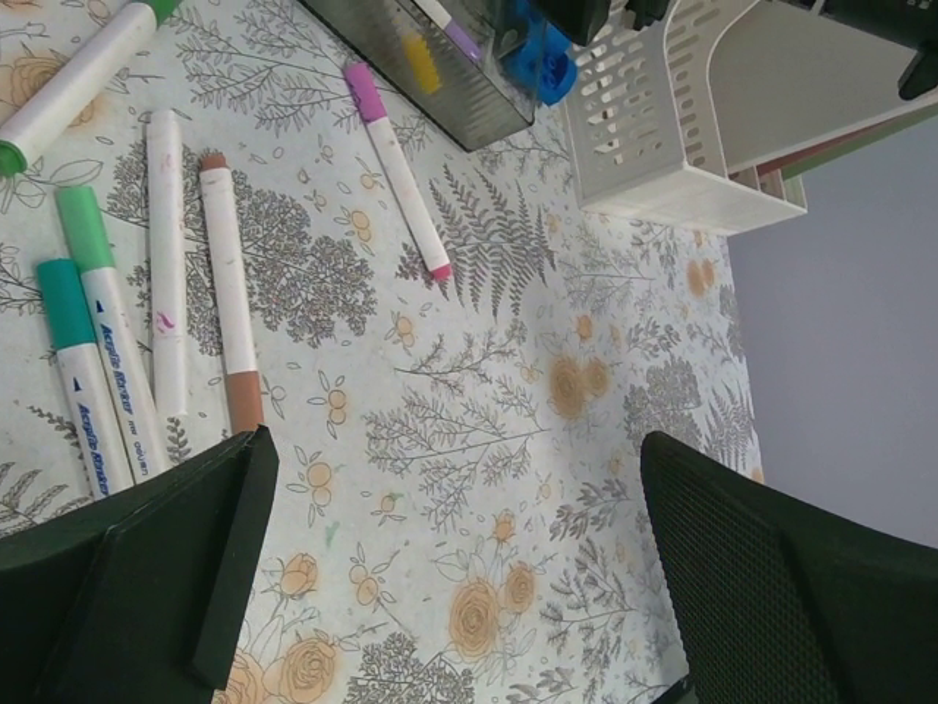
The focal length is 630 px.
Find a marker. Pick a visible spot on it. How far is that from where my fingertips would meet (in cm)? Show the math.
Where the fingertips would meet: pixel (454, 438), depth ≈ 14.9 cm
Marker: pixel (358, 77), depth ≈ 33.7 cm
Forward = object depth - fingertip depth = 33.7 - 14.9 = 18.8 cm
Right of the fingertips ≈ -5.4 cm
Down from the fingertips ≈ -17.0 cm
Total distance = √(forward² + right² + down²) = √(18.8² + (-5.4)² + (-17.0)²) = 25.9 cm
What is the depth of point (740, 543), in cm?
9.5
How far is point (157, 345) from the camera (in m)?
0.24
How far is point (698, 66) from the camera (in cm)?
50.1
